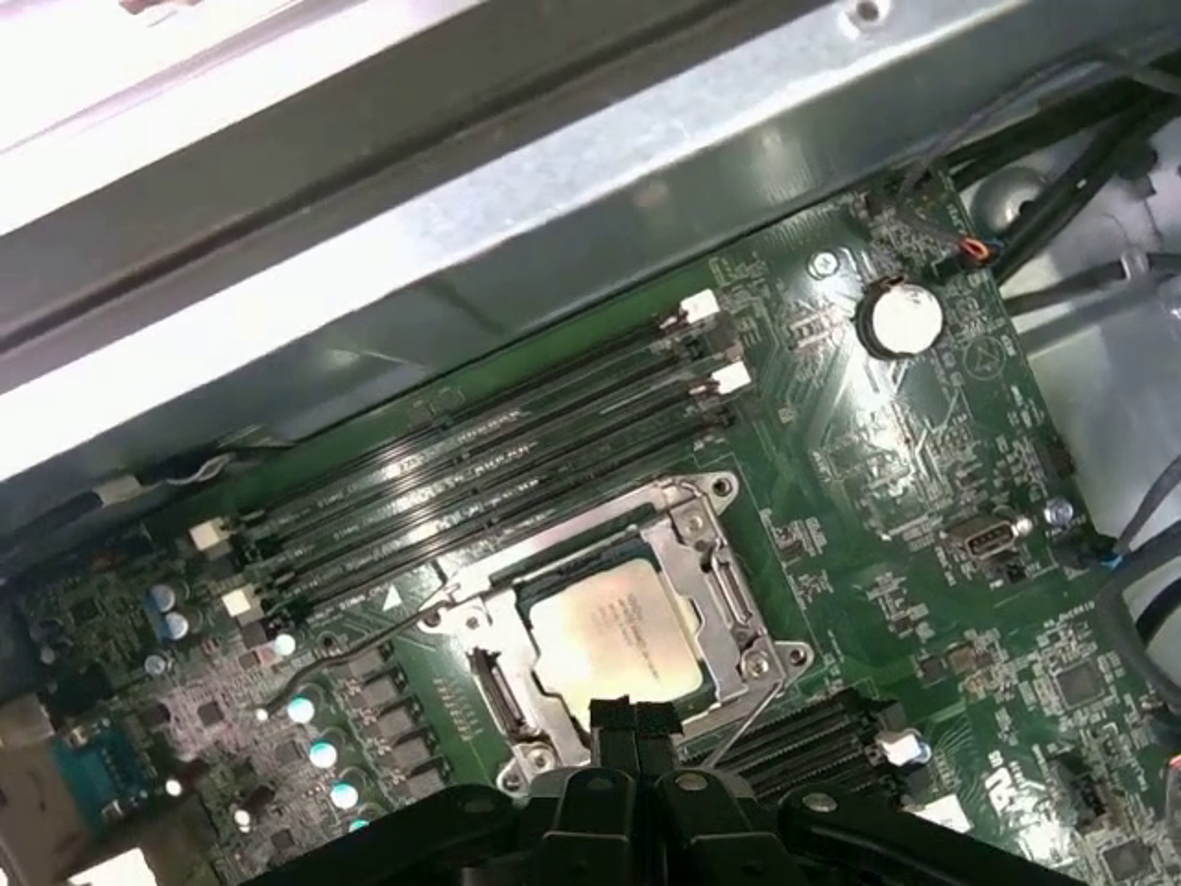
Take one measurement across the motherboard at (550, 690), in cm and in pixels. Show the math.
Physical size ~ 28.6 cm
Opposite edges: (204, 806), (1084, 512)
Apparent size = sqrt((1084 - 204)**2 + (806 - 512)**2) = 928 px
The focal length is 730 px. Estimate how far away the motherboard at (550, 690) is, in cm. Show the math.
Depth = focal length * physical size / apparent size = 730 * 28.6 / 928 = 22.5 cm
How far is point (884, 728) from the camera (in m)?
0.20
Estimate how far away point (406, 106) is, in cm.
6.3
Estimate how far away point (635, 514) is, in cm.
21.6
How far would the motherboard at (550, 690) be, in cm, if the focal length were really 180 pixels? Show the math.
Depth = focal length * physical size / apparent size = 180 * 28.6 / 928 = 5.5 cm
